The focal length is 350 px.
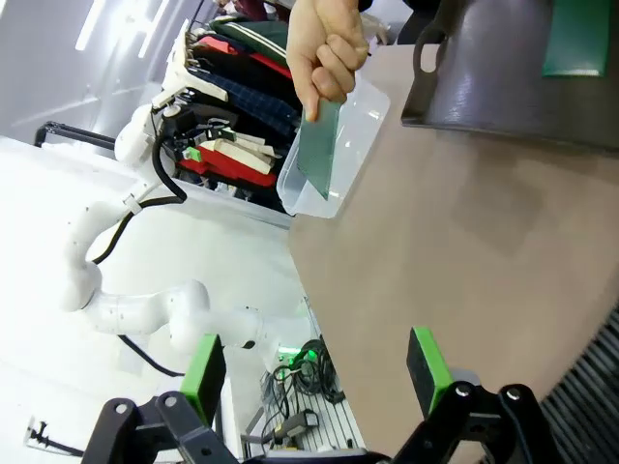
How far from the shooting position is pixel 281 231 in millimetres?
2202

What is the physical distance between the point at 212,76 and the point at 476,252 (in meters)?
1.640

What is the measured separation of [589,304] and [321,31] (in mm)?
358

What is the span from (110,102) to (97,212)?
4.123 metres

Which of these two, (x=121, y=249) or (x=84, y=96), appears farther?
(x=84, y=96)

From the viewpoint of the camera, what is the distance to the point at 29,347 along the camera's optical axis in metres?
1.849

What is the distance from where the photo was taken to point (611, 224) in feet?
0.761

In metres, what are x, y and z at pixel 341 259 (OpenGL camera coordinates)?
(0.063, -0.041, -0.684)

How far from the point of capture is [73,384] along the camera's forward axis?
2.054 meters

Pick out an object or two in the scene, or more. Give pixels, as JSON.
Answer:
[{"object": "PCB", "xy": [318, 149]}]

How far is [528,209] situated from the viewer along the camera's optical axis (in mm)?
330

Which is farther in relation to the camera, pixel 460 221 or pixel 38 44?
pixel 38 44

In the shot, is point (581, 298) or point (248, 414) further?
point (248, 414)

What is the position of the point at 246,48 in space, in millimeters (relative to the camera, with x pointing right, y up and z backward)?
(-318, 947, -1547)

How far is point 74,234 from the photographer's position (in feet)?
2.407

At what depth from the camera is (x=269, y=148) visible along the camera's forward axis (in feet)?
6.343

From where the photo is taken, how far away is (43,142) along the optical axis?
5.719 feet

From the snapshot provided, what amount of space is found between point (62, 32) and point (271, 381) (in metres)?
3.036
